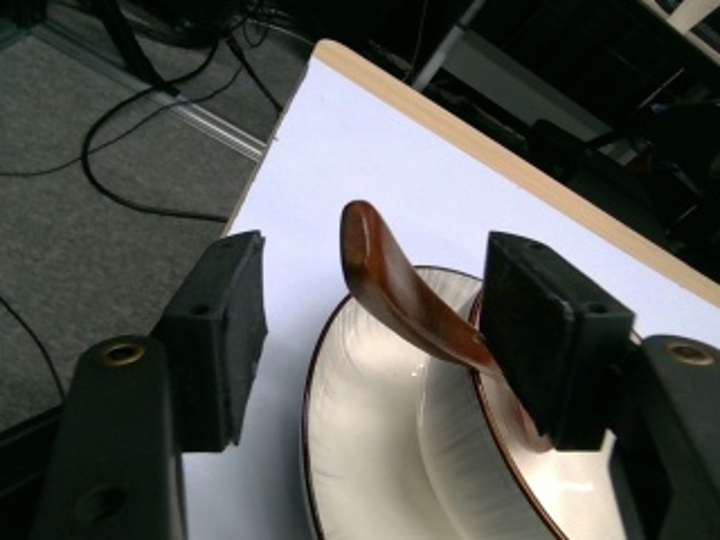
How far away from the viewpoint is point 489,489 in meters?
0.134

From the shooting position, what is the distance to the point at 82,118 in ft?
3.556

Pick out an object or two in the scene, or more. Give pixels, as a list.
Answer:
- wooden spoon [403, 295]

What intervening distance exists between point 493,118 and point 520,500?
2206mm

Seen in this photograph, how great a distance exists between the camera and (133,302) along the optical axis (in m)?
0.900

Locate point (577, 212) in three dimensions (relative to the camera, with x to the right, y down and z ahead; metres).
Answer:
(0.221, -0.059, 0.507)

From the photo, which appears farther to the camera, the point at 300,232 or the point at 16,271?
the point at 16,271

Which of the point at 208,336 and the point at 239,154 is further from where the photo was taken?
the point at 239,154

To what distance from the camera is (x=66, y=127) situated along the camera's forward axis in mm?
1045

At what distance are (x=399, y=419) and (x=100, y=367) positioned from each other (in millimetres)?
150

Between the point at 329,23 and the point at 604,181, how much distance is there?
103.4 cm

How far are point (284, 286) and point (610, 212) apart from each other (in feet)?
3.627

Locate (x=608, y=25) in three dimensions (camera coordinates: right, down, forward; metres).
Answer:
(0.889, -0.875, 1.772)

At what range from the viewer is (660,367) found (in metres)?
0.069

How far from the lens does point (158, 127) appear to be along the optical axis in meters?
1.194

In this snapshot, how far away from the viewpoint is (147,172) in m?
1.092

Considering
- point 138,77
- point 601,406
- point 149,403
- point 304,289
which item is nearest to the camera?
point 149,403

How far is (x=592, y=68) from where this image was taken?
188.8cm
